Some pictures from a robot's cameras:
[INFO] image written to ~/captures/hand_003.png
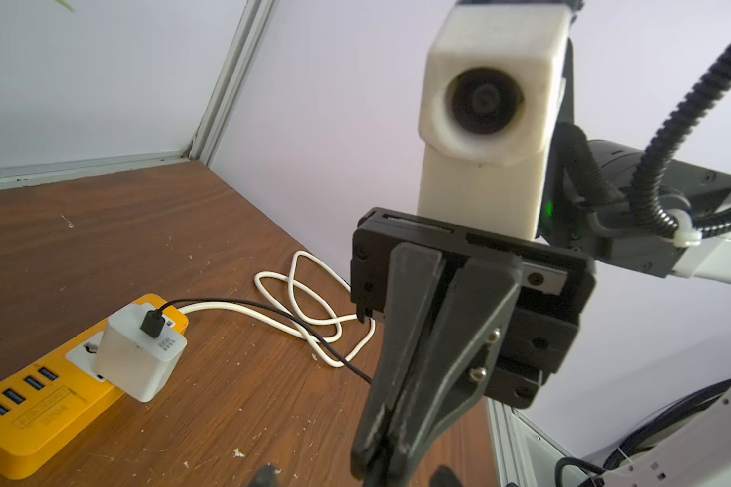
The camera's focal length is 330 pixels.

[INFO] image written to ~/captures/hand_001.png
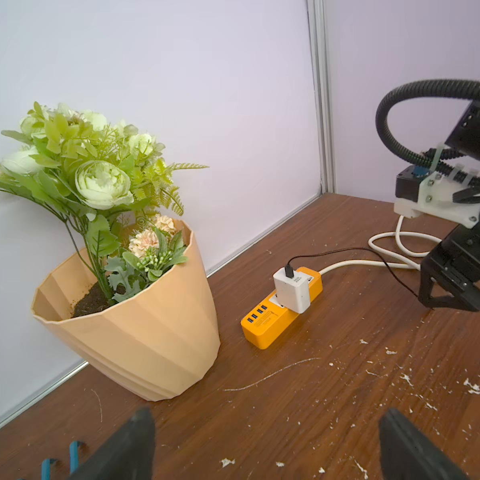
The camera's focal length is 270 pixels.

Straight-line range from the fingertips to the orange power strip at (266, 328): 307 millimeters.
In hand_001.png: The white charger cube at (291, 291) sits 301 millimeters from the gripper's fingertips.
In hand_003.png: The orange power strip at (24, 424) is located 236 millimeters from the end effector's fingertips.
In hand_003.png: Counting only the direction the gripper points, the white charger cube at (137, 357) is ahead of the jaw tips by 128 millimeters.
